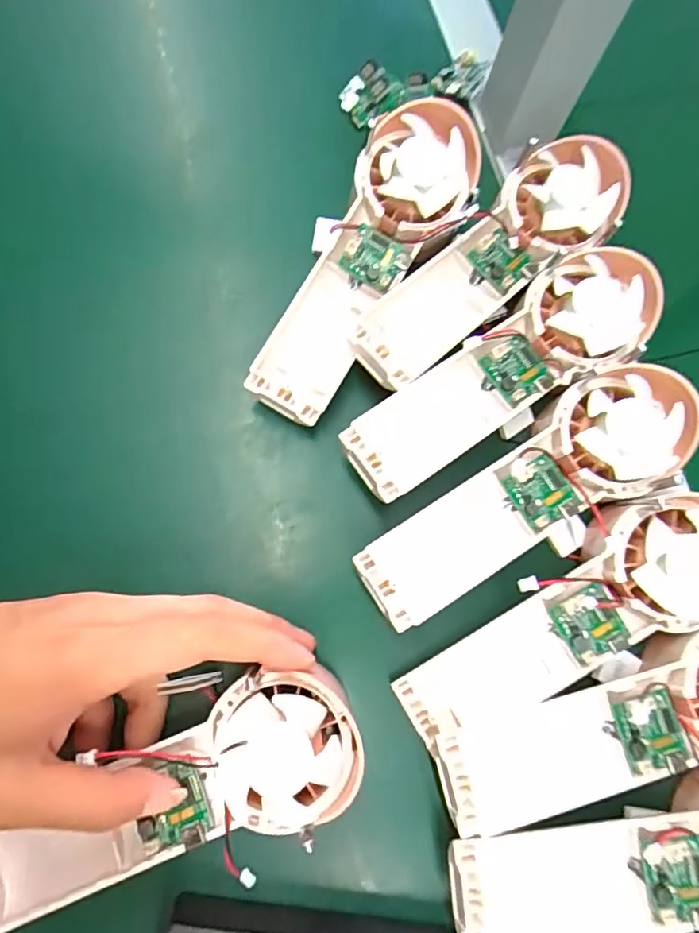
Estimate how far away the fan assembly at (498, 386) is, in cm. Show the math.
Edge pixels: (357, 474), (656, 267)
Actual size ≈ 18.8 cm
Size in pixels = √((656 − 357)² + (474 − 267)²) = 364 px
Focal length ≈ 550 px
Depth = focal length × actual size / size in pixels = 550 × 18.8 / 364 = 28.4 cm
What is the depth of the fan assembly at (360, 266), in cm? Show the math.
Edge pixels: (454, 100), (291, 421)
Actual size ≈ 19.1 cm
Size in pixels = √((454 − 291)² + (421 − 100)²) = 360 px
Depth = focal length × actual size / size in pixels = 550 × 19.1 / 360 = 29.2 cm
